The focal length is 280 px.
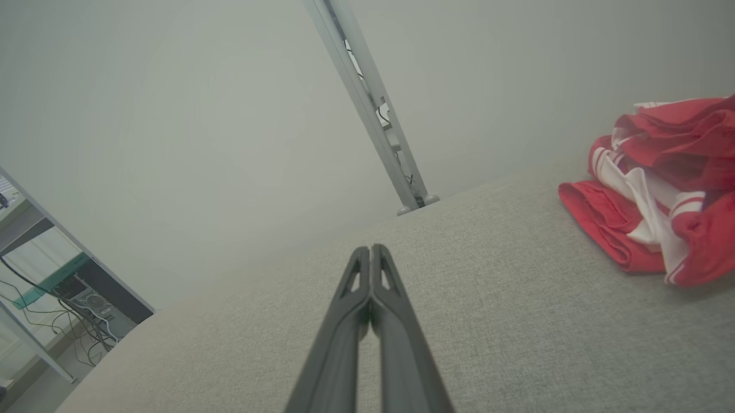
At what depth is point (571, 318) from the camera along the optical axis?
17.9 centimetres

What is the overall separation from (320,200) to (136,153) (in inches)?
19.33

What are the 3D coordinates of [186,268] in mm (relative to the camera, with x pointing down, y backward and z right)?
(198, -880, -561)

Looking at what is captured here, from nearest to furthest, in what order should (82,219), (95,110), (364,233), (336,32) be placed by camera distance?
(364,233), (336,32), (95,110), (82,219)

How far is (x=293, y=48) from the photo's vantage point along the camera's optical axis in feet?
1.913

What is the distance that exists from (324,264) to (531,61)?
54.9 centimetres

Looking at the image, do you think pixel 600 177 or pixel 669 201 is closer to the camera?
pixel 669 201

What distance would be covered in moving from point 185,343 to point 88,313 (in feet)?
3.842

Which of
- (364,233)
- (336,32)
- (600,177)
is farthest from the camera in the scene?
(336,32)

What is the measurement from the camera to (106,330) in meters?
1.162

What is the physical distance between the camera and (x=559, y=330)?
17.6 cm

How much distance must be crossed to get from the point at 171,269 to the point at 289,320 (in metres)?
0.780

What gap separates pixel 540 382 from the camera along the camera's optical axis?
0.518 ft

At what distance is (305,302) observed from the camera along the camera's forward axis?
1.104 ft

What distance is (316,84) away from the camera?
60.9 centimetres

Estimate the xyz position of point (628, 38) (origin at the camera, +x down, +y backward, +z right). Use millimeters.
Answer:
(-312, -499, 489)

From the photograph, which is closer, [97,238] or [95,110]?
[95,110]

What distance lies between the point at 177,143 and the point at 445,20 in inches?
26.45

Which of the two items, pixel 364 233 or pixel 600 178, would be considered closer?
pixel 600 178

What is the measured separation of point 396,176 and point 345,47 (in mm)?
301

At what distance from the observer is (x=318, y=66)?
594 millimetres

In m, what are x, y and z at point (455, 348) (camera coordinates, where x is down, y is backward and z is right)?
(0.101, -0.198, 0.063)

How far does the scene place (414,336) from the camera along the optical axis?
0.067 metres
